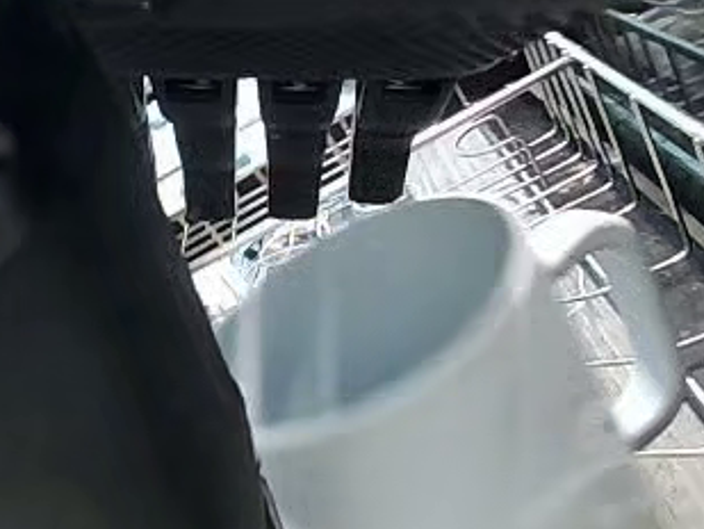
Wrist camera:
Is there a pale grey-blue cup in view? Yes or no?
yes
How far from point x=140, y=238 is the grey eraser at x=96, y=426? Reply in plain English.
This image doesn't seem to have a grey eraser in it.
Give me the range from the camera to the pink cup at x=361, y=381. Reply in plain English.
No pink cup in view, so I can't say.
